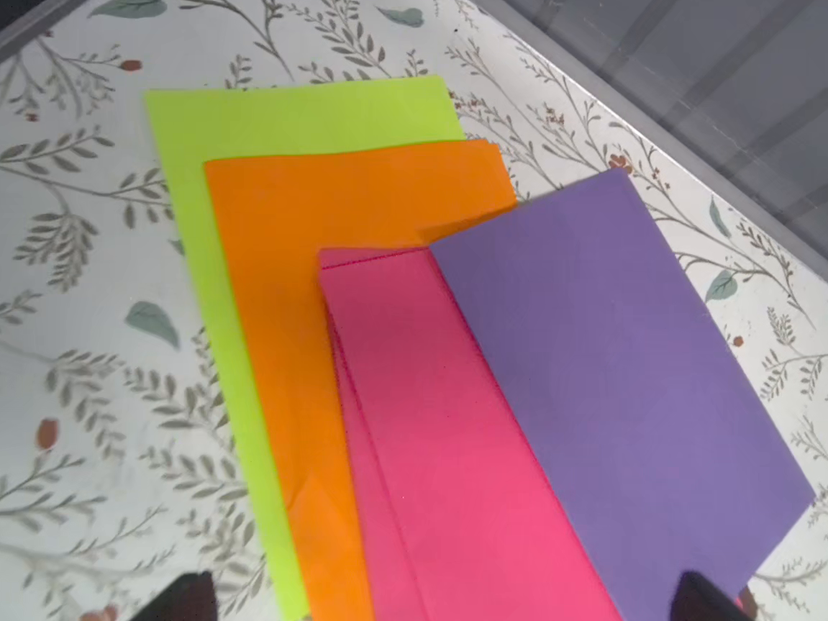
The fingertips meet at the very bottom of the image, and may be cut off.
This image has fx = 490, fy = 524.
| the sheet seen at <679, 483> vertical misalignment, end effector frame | down by 92 millimetres |
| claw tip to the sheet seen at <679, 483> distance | 197 millimetres |
